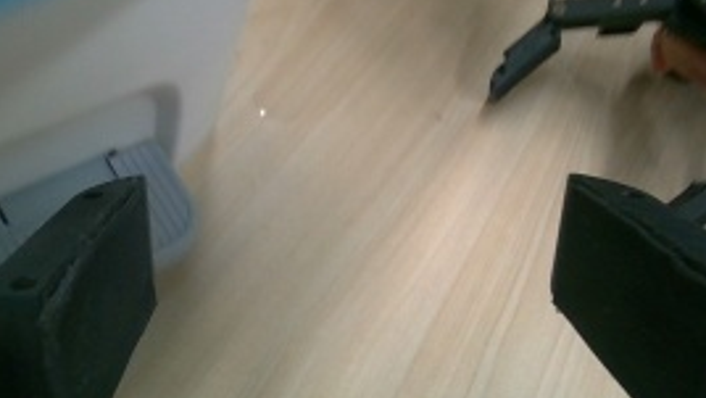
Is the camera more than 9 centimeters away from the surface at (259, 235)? yes
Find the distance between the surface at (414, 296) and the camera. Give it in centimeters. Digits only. 22.1
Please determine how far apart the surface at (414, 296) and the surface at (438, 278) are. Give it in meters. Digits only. 0.013
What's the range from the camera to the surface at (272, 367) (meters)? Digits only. 0.192
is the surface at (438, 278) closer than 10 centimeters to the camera no
